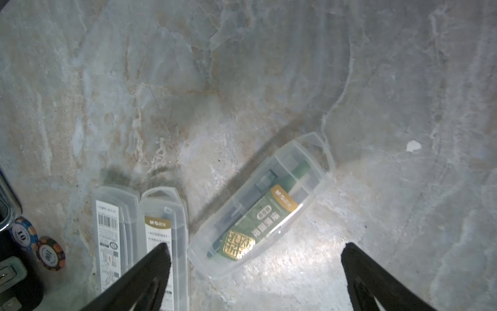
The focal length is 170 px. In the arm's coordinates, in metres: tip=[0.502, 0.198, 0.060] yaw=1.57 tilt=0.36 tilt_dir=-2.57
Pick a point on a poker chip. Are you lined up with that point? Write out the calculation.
Poker chip: at (49, 251)
Going straight down, the gripper lands at: (263, 217)
Gap right in the image ≈ -0.256 m
Gap up in the image ≈ -0.075 m
Image right, in the arm's axes = (cos(yaw), sin(yaw)) = (cos(1.57), sin(1.57)) = (0.001, 1.000)
Image up, in the arm's axes = (-sin(yaw), cos(yaw)) = (-1.000, 0.001)
Move = gap right · image right + gap up · image up = -0.256 · (0.001, 1.000) + (-0.075) · (-1.000, 0.001) = (0.075, -0.256) m
New position = tip + move = (0.502, 0.198) + (0.075, -0.256) = (0.577, -0.058) m
Distance to move = √(0.075² + (-0.256)²) = 0.267 m
Lined up (within 0.02 m)? 0.267 ≥ 0.02, so no
